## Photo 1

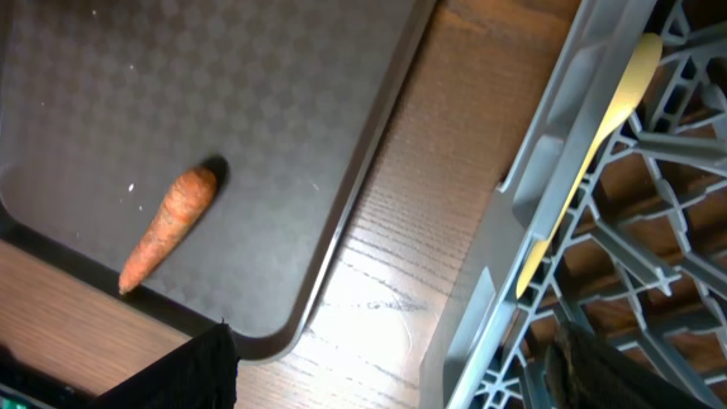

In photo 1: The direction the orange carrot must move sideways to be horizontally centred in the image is right.
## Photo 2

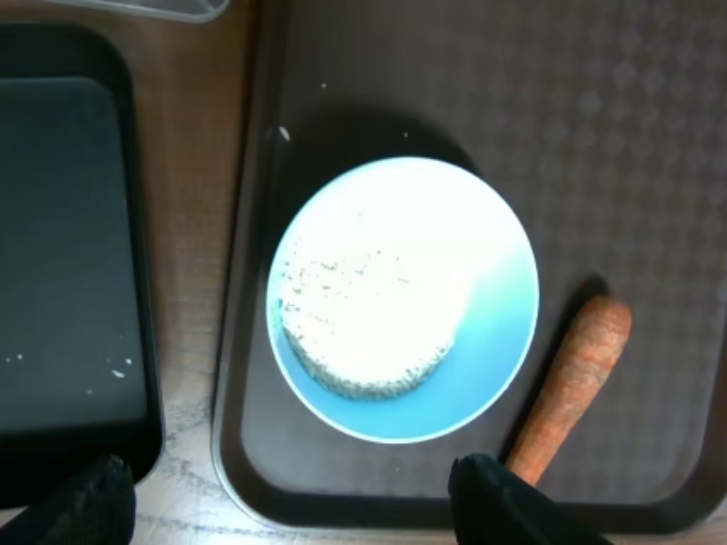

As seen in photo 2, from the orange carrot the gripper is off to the left.
